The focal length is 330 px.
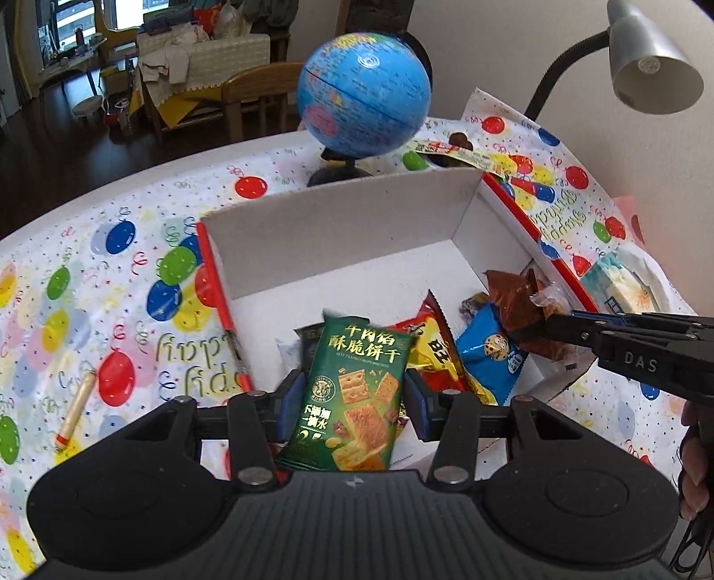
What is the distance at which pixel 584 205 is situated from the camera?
0.459 meters

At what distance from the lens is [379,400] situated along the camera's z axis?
0.146 m

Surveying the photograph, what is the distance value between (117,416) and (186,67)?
1.717 metres

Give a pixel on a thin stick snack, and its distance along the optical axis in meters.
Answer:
(76,408), 0.213 meters

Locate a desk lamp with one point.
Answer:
(654,67)

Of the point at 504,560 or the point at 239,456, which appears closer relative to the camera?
the point at 504,560

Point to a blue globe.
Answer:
(364, 94)

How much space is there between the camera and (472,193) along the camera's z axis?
0.336 metres

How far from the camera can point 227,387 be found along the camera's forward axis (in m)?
0.259

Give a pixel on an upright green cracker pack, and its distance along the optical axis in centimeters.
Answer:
(362, 384), 14.9 centimeters

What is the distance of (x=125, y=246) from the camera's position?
317mm

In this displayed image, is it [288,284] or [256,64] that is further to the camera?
[256,64]

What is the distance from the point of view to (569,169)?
0.469 metres

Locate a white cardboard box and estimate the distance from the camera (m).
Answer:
(339, 232), 0.302 m

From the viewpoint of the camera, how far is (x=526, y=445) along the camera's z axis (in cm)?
6.5

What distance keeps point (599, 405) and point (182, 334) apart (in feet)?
1.494

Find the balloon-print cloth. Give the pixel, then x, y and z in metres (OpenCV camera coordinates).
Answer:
(112,268), at (-0.268, -0.032, 0.300)

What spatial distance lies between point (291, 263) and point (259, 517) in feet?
0.886

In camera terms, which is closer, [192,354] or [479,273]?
[192,354]

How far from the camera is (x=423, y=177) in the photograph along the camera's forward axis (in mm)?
289

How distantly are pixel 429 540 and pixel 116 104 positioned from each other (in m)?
2.490

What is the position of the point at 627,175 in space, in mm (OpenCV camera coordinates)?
(576, -256, 491)

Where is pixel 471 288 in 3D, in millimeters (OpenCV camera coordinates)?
(132, -10, 361)
